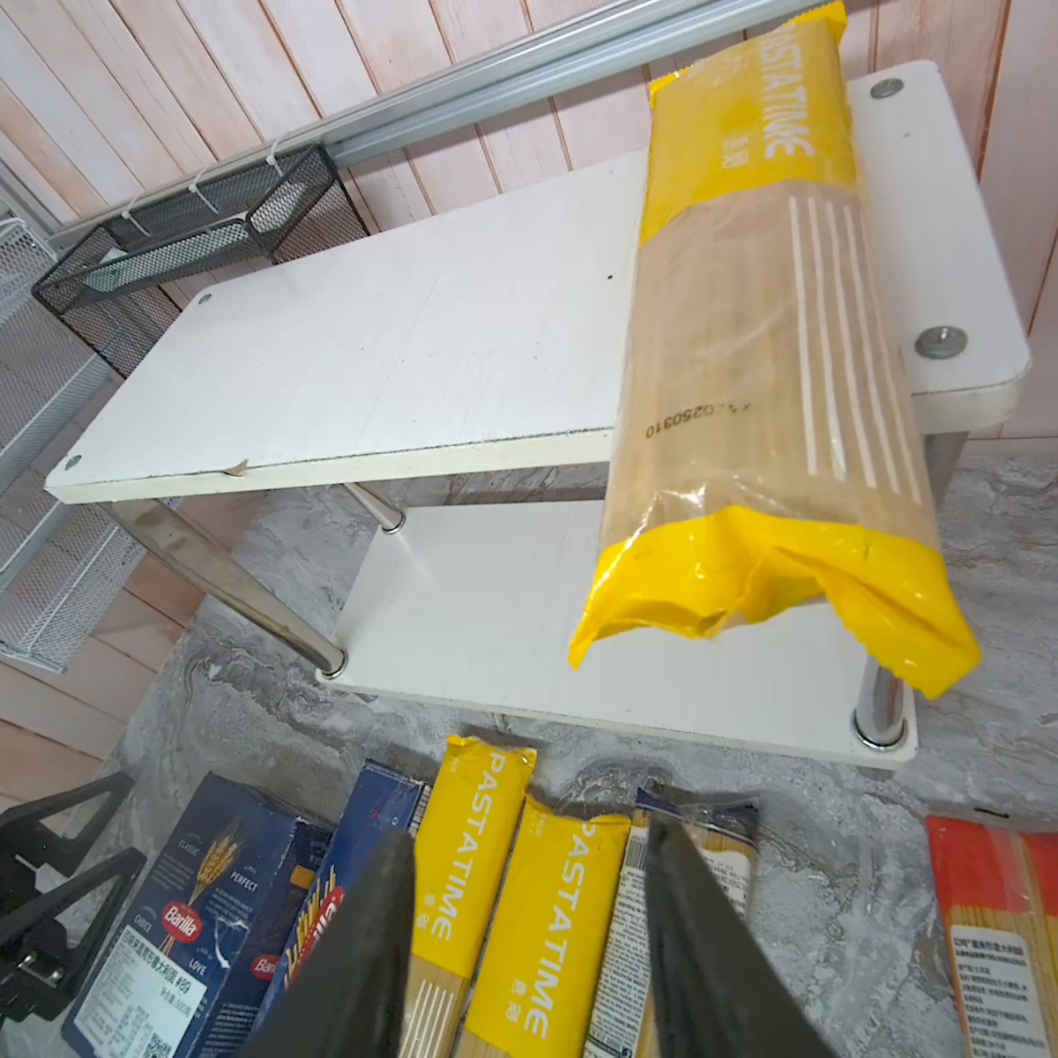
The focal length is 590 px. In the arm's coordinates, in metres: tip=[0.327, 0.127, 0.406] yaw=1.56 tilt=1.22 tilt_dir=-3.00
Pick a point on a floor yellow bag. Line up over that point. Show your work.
Floor yellow bag: at (769, 487)
Going straight down, the gripper lands at: (756, 1014)
Gap right in the picture ≈ 0.056 m
Gap up in the picture ≈ 0.065 m
Picture right, in the arm's axes = (cos(yaw), sin(yaw)) = (cos(1.56), sin(1.56)) = (0.011, 1.000)
Picture up, in the arm's axes = (-sin(yaw), cos(yaw)) = (-1.000, 0.011)
Move = gap right * picture right + gap up * picture up = 0.056 * (0.011, 1.000) + 0.065 * (-1.000, 0.011) = (-0.064, 0.057) m
Target = tip + move = (0.327, 0.127) + (-0.064, 0.057) = (0.263, 0.184) m
Length of the move = sqrt((-0.064)^2 + 0.057^2) = 0.086 m
Lined up before moving (within 0.02 m)? 0.086 >= 0.02, so no
